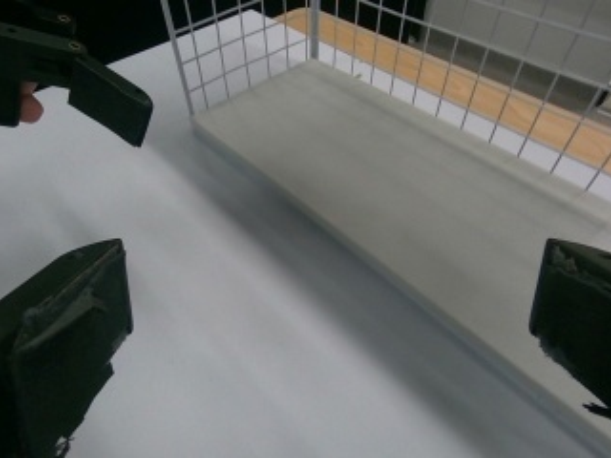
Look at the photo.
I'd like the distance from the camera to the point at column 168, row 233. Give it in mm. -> roughly 297 millimeters
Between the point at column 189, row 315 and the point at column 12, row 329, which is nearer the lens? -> the point at column 12, row 329
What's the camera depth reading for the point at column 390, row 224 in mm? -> roughly 282 millimeters
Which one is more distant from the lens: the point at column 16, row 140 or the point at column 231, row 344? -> the point at column 16, row 140
